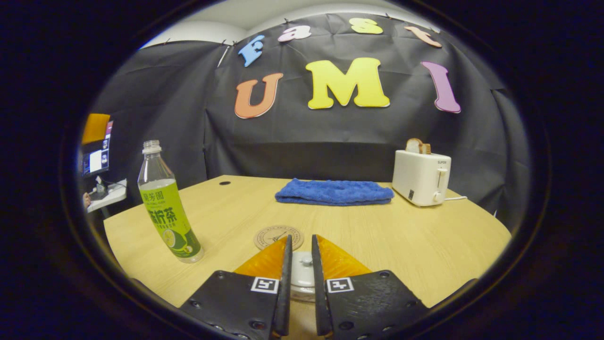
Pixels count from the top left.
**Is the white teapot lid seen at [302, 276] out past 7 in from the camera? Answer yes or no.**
no

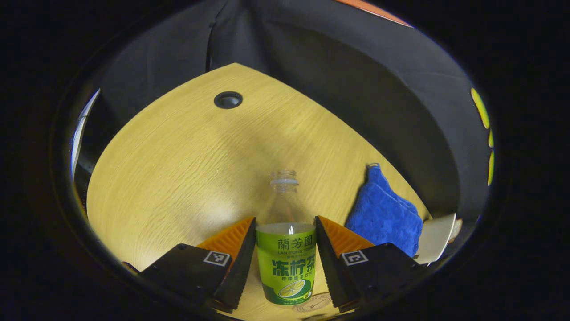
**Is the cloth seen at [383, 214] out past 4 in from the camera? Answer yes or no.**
yes

